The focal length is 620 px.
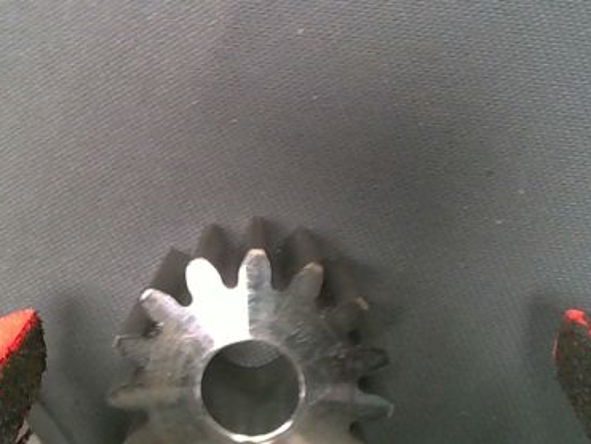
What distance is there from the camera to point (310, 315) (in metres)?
0.09

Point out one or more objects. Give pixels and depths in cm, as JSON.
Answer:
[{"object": "smaller gear", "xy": [248, 390], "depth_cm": 11.0}]

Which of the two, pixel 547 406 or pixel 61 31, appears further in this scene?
pixel 547 406

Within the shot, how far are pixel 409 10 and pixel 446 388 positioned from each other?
0.235 feet

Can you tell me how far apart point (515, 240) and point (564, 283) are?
0.042 ft

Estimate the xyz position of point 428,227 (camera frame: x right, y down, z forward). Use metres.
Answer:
(0.024, 0.001, 0.116)

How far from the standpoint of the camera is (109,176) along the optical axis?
0.11 meters

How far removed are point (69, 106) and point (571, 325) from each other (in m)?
0.09

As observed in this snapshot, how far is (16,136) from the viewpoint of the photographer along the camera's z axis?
107 mm

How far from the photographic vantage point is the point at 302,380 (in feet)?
0.31

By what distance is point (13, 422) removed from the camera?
0.09m

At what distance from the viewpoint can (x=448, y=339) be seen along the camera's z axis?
0.397 ft

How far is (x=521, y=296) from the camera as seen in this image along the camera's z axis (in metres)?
0.12

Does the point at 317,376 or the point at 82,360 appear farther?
the point at 82,360

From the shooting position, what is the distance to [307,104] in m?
0.11

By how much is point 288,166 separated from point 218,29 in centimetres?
2.8

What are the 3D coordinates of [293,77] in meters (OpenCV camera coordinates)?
(-0.001, -0.026, 0.108)
